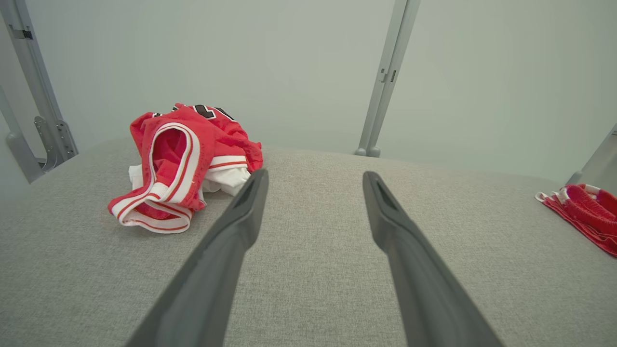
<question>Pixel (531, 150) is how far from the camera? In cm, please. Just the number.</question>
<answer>83.8</answer>
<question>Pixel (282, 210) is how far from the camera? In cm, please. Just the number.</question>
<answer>28.8</answer>
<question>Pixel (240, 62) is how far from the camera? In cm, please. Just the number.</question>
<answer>63.3</answer>
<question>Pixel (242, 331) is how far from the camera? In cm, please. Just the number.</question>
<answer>17.6</answer>
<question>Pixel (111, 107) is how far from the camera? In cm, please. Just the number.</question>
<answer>67.0</answer>
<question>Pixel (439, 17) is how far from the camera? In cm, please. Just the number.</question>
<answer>61.1</answer>
